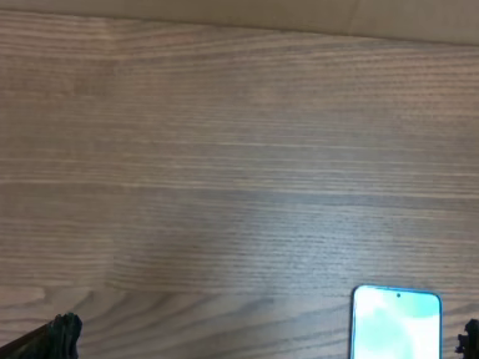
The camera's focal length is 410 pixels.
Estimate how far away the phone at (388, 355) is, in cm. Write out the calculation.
Actual size ≈ 7.4 cm
Opposite edges: (351, 355), (439, 355)
Size in the image = 439 − 351 = 88 px
Depth = focal length × actual size ÷ size in the image = 410 × 7.4 ÷ 88 = 34.5 cm
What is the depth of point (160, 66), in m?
0.38
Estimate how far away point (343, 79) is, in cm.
39.2
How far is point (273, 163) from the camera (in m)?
0.37
